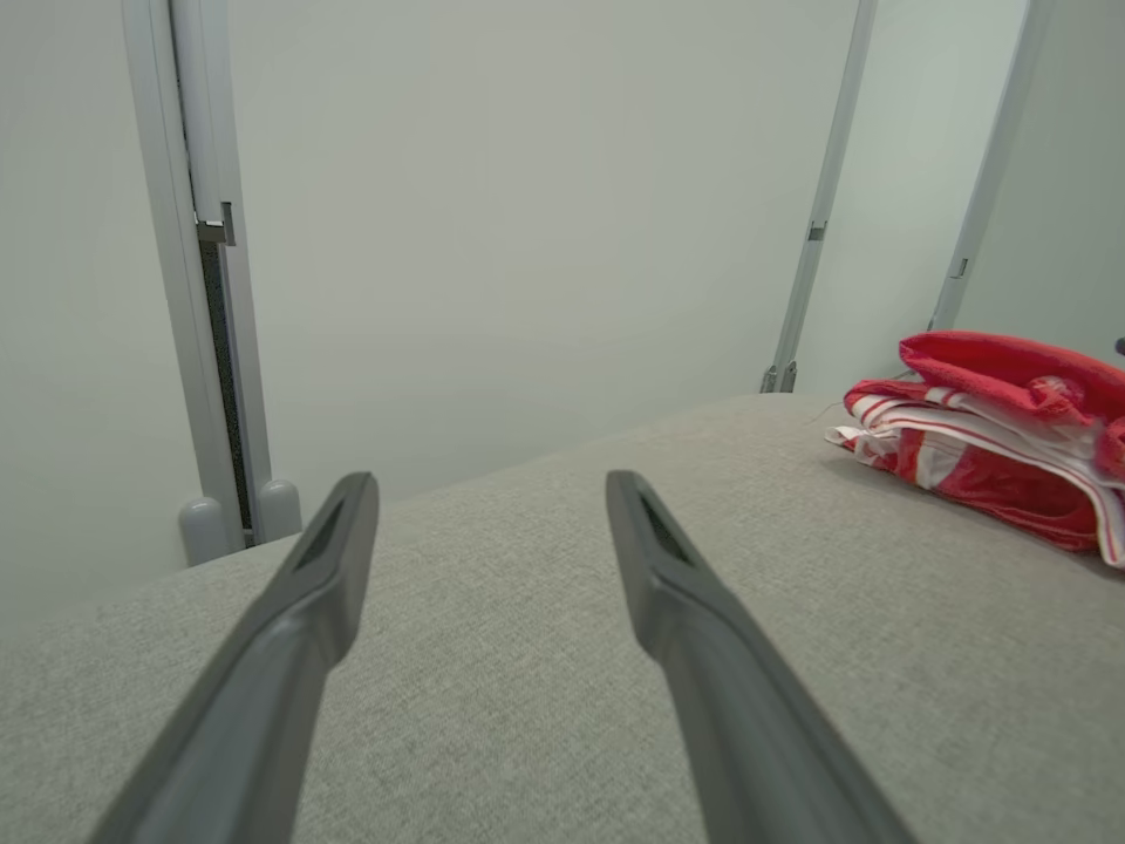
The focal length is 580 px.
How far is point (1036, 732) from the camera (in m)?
0.19
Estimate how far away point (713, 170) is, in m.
0.85
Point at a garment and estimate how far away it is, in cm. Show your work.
Position in the image: (1033, 447)
Opposite edges: (1019, 526), (1092, 359)
Size in the image = √((1092 - 1019)² + (526 - 359)²) = 182 px
Actual size ≈ 9.4 cm
Distance from the camera = focal length · actual size / size in the image = 580 · 9.4 / 182 = 30.0 cm
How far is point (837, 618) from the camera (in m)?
0.24
